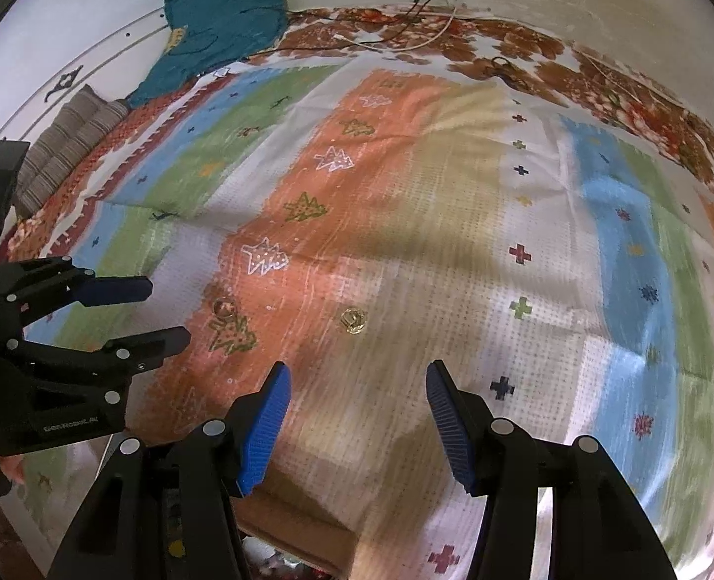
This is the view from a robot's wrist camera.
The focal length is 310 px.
Who is nearer to the camera, the point at (367, 190) or the cardboard box @ (290, 522)?
Answer:
The cardboard box @ (290, 522)
Compute the depth difference, the point at (479, 108) minus the point at (510, 301).
Answer:
13.4 cm
Check whether the distance from the camera to the point at (497, 368) exceeds 24 cm.
Answer:
No
